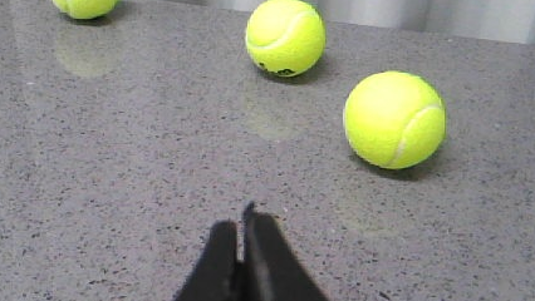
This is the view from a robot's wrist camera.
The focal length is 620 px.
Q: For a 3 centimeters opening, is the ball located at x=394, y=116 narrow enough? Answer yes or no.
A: No.
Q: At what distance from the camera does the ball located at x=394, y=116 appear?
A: 39.6 centimeters.
